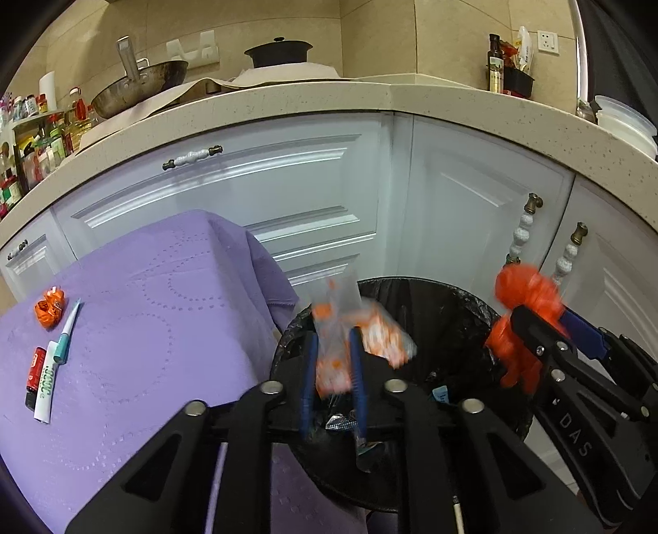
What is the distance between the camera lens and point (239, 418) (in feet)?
0.200

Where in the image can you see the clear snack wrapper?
[346,327]

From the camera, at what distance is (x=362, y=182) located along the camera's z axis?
0.544 metres

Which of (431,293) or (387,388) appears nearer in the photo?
(387,388)

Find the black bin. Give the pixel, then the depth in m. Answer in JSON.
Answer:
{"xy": [465, 312], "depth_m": 0.288}

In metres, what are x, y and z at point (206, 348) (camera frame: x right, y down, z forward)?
(-0.090, 0.052, 0.158)

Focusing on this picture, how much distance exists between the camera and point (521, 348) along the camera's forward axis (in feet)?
0.377

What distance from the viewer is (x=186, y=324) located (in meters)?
0.173

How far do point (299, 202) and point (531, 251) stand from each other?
0.448m

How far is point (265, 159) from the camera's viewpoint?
0.439 m

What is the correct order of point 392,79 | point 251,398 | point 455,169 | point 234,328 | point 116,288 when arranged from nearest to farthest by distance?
1. point 251,398
2. point 234,328
3. point 116,288
4. point 455,169
5. point 392,79

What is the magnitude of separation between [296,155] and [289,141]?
0.036 m

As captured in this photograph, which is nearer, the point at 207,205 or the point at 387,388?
the point at 387,388

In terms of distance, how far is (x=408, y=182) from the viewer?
1.670 feet

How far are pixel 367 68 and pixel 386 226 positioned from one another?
571 mm

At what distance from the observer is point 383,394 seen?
0.076 metres

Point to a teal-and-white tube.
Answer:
(61, 345)

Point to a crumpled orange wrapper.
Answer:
[50,307]

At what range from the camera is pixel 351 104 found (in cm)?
40.3

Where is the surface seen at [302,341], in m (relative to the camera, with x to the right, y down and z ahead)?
(-0.034, 0.073, 0.274)

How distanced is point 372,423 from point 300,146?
1.605 feet
